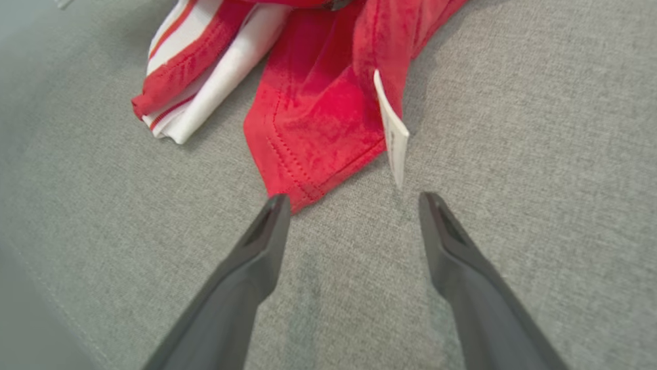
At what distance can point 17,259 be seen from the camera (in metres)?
0.193

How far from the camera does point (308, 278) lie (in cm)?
12.2

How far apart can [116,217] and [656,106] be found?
0.811 ft

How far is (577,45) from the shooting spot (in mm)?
139

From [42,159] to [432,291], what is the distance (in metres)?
0.257

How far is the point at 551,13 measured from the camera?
0.154m

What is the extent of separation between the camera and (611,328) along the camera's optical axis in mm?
87

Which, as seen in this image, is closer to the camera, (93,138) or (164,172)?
(164,172)

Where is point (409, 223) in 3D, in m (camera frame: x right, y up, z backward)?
(0.030, -0.014, -0.119)

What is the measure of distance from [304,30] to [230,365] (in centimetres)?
15.0

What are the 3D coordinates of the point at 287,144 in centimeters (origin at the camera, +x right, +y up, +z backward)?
(-1.7, 1.7, -13.9)

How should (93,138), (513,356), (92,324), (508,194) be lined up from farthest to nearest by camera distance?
(93,138) > (92,324) > (508,194) > (513,356)

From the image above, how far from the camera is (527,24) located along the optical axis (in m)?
0.154

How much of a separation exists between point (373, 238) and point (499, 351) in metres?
0.064

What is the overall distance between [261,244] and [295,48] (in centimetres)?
11.4

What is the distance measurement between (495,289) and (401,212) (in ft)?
0.178

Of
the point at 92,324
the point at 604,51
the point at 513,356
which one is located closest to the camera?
the point at 513,356

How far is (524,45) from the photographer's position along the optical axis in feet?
0.482

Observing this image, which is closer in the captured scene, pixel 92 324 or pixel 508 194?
pixel 508 194

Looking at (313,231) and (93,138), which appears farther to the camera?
(93,138)

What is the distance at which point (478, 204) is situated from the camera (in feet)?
0.375

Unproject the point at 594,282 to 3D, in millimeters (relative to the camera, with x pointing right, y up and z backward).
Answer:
(81, -30, -93)

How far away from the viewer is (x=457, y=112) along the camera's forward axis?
0.136 metres
